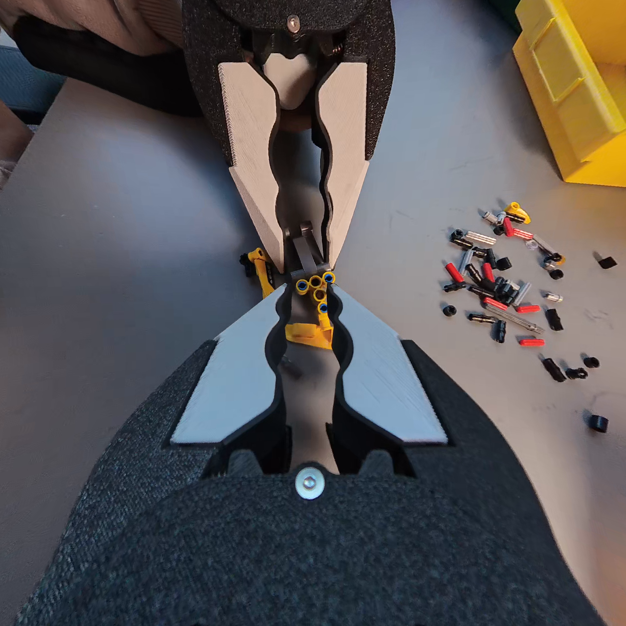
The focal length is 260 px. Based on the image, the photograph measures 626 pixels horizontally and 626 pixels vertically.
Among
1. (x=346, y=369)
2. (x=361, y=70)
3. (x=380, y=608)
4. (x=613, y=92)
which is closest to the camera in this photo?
(x=380, y=608)

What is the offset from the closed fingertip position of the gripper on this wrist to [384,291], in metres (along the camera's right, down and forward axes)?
(0.050, -0.001, 0.031)

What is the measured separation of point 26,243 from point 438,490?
24.1 cm

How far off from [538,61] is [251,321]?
1.189 feet

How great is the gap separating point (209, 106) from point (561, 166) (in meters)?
0.300

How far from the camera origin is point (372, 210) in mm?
204

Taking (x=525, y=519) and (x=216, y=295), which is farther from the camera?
(x=216, y=295)

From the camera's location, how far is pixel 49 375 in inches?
5.56

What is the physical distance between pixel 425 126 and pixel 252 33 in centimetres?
18.6

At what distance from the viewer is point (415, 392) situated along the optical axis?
0.246ft

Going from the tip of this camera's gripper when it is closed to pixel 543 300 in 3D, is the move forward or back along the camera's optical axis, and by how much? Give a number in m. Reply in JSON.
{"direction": "forward", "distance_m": 0.045}

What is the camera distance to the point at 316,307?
6.78 inches

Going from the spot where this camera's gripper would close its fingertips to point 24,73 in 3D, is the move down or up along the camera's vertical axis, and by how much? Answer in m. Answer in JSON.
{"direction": "up", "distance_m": 0.239}

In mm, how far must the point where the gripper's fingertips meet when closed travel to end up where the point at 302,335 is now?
30

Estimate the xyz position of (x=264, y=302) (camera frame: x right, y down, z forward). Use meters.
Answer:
(-0.021, -0.005, 0.116)

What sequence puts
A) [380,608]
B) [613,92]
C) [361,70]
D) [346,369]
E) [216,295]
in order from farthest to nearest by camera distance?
[613,92], [216,295], [361,70], [346,369], [380,608]

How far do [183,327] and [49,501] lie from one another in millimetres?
100

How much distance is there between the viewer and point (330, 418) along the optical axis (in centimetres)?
15.3

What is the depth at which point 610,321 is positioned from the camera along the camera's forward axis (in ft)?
0.653

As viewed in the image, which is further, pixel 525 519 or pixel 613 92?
pixel 613 92

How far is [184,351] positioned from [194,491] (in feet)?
0.385

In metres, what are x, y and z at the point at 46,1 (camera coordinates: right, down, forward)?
(-0.183, -0.214, 0.180)

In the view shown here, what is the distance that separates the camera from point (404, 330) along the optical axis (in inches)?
6.94

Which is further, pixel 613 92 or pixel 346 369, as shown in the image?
pixel 613 92

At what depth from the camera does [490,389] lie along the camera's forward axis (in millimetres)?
171

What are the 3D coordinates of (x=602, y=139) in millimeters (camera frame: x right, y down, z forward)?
(216, -129, 196)

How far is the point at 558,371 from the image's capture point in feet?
0.574
